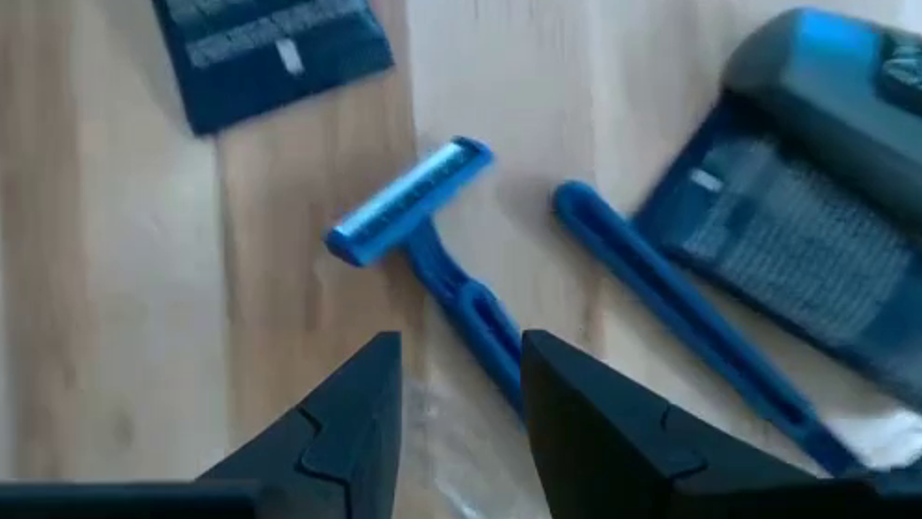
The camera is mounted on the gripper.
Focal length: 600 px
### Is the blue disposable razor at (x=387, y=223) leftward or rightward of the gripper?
Pretty sure it's left.

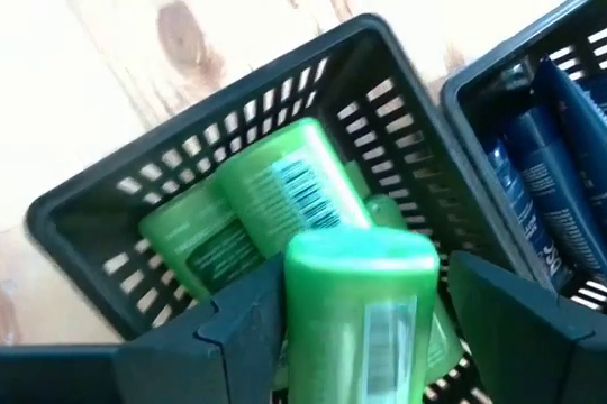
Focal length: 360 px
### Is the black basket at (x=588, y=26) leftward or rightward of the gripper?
Pretty sure it's right.

